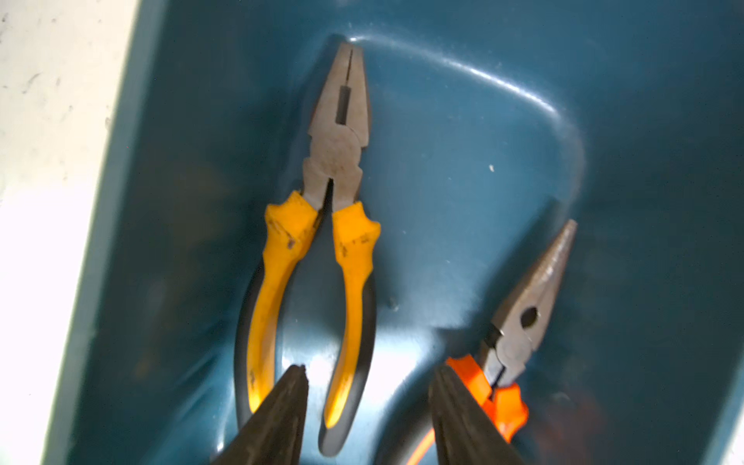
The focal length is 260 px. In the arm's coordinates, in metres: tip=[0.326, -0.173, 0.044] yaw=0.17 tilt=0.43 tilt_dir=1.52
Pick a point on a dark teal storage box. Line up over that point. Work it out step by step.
Dark teal storage box: pixel (548, 112)
Spot straight below the gripper: (367, 356)
Gap right in the image ≈ 0.085 m
Gap up in the image ≈ 0.100 m
Image right, in the arm's axes = (cos(yaw), sin(yaw)) = (cos(0.17), sin(0.17)) = (0.986, 0.169)
Image up, in the arm's axes = (-sin(yaw), cos(yaw)) = (-0.169, 0.986)
Move = gap right · image right + gap up · image up = 0.085 · (0.986, 0.169) + 0.100 · (-0.169, 0.986) = (0.067, 0.113) m
Target = tip + move = (0.326, -0.173) + (0.067, 0.113) = (0.393, -0.060) m
Length of the move = √(0.067² + 0.113²) = 0.131 m
Already lined up (within 0.02 m)? 0.131 ≥ 0.02, so no
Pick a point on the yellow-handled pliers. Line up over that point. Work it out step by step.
Yellow-handled pliers: pixel (339, 124)
Spot straight below the gripper: (367, 356)
Gap right in the image ≈ -0.011 m
Gap up in the image ≈ 0.088 m
Image right, in the arm's axes = (cos(yaw), sin(yaw)) = (cos(0.17), sin(0.17)) = (0.986, 0.169)
Image up, in the arm's axes = (-sin(yaw), cos(yaw)) = (-0.169, 0.986)
Move = gap right · image right + gap up · image up = -0.011 · (0.986, 0.169) + 0.088 · (-0.169, 0.986) = (-0.026, 0.085) m
Target = tip + move = (0.326, -0.173) + (-0.026, 0.085) = (0.300, -0.088) m
Length of the move = √((-0.026)² + 0.085²) = 0.089 m
Already lined up (within 0.02 m)? 0.089 ≥ 0.02, so no
